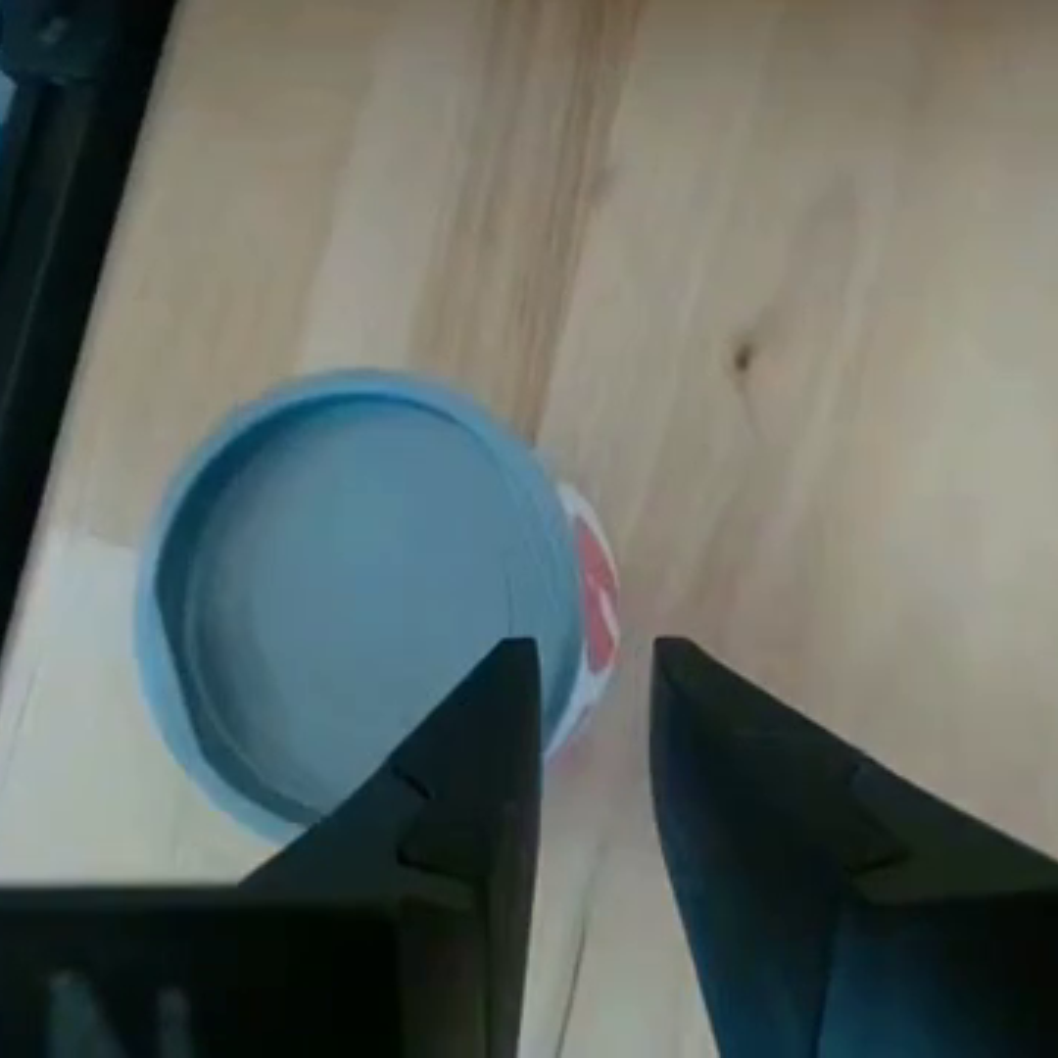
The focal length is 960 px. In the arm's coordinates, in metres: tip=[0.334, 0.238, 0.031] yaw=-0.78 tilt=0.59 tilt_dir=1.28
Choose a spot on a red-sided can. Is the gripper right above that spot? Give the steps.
Red-sided can: pixel (565, 601)
Where the gripper would land: (665, 682)
Gap right in the image ≈ -0.006 m
Gap up in the image ≈ 0.011 m
Image right, in the arm's axes = (cos(yaw), sin(yaw)) = (cos(-0.78), sin(-0.78)) = (0.711, -0.703)
Image up, in the arm's axes = (-sin(yaw), cos(yaw)) = (0.703, 0.711)
Move = gap right × image right + gap up × image up = -0.006 × (0.711, -0.703) + 0.011 × (0.703, 0.711) = (0.003, 0.012) m
New position = tip + move = (0.334, 0.238) + (0.003, 0.012) = (0.337, 0.250) m
Length of the move = √(0.003² + 0.012²) = 0.012 m
Lined up (within 0.02 m)? 0.012 < 0.02, so yes
